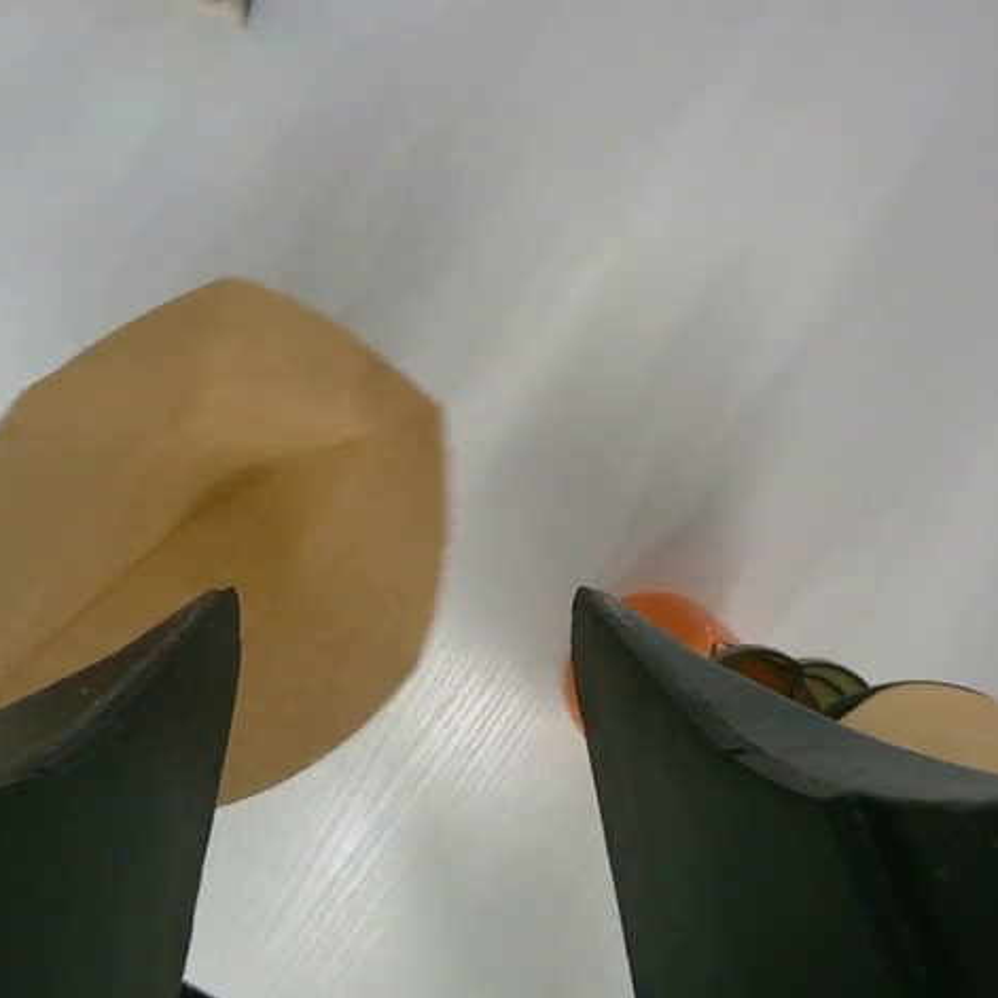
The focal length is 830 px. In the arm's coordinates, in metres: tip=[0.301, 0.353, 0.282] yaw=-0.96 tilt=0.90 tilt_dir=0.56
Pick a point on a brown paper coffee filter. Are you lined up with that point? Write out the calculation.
Brown paper coffee filter: at (227, 443)
Spot straight below the gripper: (394, 589)
Error right in the image ≈ -0.041 m
Error up in the image ≈ 0.034 m
Image right, in the arm's axes = (cos(yaw), sin(yaw)) = (cos(-0.96), sin(-0.96)) = (0.574, -0.819)
Image up, in the arm's axes = (-sin(yaw), cos(yaw)) = (0.819, 0.574)
Move = error right × image right + error up × image up = -0.041 × (0.574, -0.819) + 0.034 × (0.819, 0.574) = (0.004, 0.053) m
Target = tip + move = (0.301, 0.353) + (0.004, 0.053) = (0.305, 0.406) m
Distance to move = √(0.004² + 0.053²) = 0.053 m
Lined up (within 0.02 m)? 0.053 ≥ 0.02, so no
